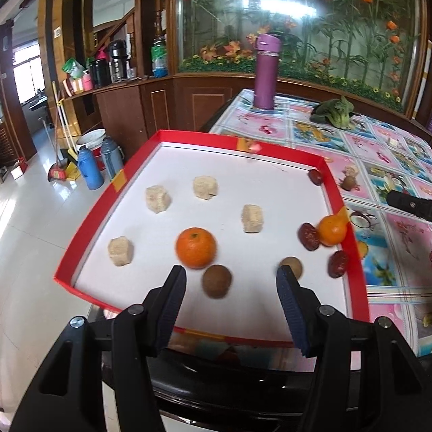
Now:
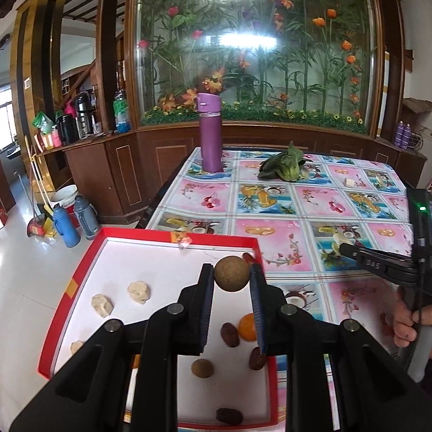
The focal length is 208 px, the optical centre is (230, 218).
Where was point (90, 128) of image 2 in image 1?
[123, 74]
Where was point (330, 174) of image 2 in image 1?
[374, 133]
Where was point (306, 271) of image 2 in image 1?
[365, 198]
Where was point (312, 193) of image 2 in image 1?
[361, 142]
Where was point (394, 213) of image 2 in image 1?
[431, 179]
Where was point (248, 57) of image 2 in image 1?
[293, 19]
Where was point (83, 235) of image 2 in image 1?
[107, 178]
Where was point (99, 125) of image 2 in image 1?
[134, 70]
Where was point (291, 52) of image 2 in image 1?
[337, 21]
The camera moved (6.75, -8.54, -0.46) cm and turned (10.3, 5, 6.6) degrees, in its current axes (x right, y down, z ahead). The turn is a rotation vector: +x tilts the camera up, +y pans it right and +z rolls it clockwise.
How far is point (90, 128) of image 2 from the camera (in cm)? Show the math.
Match in image 1: (123, 74)
Lens distortion: too large to triangulate
Depth by eye ≈ 129.3 cm
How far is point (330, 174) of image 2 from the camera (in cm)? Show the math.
Match in image 1: (374, 133)
Lens distortion: too large to triangulate
Depth by eye ≈ 58.2 cm
